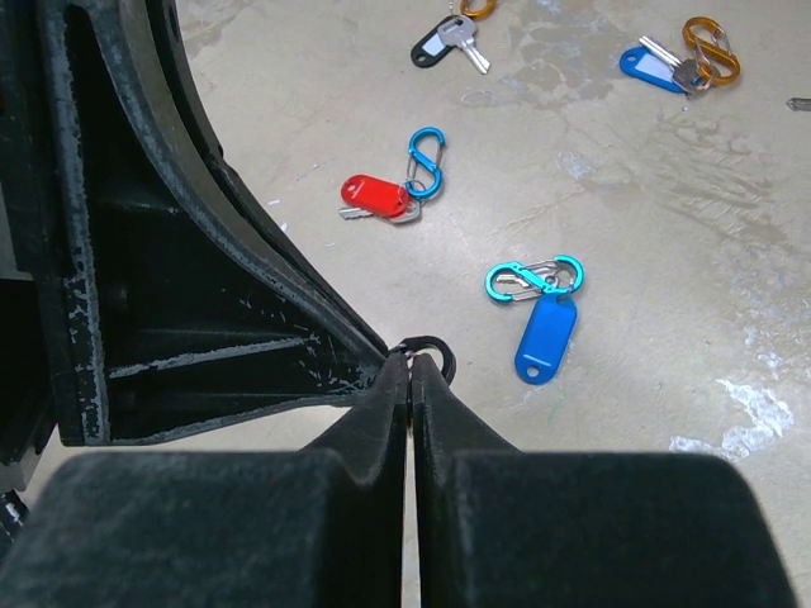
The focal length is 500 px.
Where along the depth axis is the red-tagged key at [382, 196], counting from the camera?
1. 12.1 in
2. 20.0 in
1
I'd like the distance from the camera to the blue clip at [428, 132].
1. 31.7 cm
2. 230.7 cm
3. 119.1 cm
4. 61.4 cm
1
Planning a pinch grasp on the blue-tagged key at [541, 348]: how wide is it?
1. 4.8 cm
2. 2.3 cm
2
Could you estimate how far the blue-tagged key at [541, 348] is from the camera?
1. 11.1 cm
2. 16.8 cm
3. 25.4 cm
3
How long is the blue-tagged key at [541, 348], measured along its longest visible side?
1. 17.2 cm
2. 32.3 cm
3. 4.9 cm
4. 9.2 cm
3
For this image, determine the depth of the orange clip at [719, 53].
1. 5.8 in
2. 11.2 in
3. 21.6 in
2
